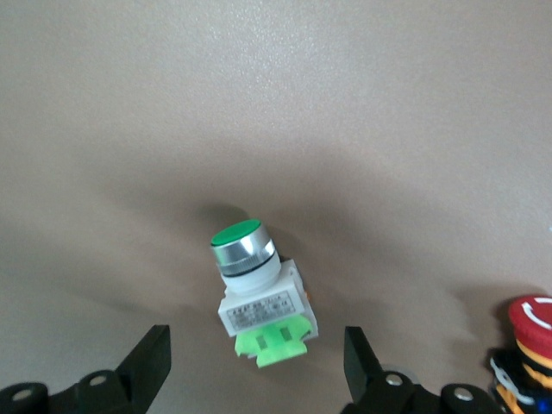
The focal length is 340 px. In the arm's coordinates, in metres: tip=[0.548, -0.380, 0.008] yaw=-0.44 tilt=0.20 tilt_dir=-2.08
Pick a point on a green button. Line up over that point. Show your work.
Green button: pixel (256, 289)
Where the gripper would land: (257, 337)
Error right in the picture ≈ 0.002 m
Error up in the picture ≈ 0.032 m
Picture right, in the arm's axes = (cos(yaw), sin(yaw)) = (cos(-0.44), sin(-0.44)) = (0.905, -0.426)
Picture up, in the arm's axes = (-sin(yaw), cos(yaw)) = (0.426, 0.905)
Move = error right * picture right + error up * picture up = 0.002 * (0.905, -0.426) + 0.032 * (0.426, 0.905) = (0.015, 0.028) m
New position = tip + move = (0.548, -0.380) + (0.015, 0.028) = (0.563, -0.352) m
Length of the move = sqrt(0.015^2 + 0.028^2) = 0.032 m
Lined up to begin with (within 0.02 m)? 0.032 >= 0.02, so no
